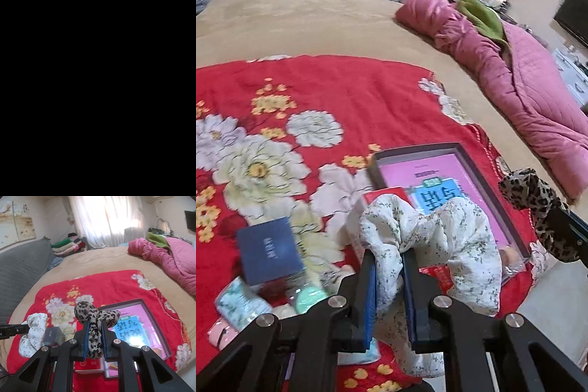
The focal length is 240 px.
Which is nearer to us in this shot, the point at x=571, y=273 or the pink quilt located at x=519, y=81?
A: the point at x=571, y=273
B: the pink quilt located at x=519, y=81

B

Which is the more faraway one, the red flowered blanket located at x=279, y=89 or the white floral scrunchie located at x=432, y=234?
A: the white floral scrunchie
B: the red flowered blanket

B

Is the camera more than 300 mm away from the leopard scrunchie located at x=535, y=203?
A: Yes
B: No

B

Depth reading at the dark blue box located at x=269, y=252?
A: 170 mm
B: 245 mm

B

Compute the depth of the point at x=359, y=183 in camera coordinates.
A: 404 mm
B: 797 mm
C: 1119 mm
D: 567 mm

A

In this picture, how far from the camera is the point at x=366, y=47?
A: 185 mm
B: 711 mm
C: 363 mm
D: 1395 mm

B

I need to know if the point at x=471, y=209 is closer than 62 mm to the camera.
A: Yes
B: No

B

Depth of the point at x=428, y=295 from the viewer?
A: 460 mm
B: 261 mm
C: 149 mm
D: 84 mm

D

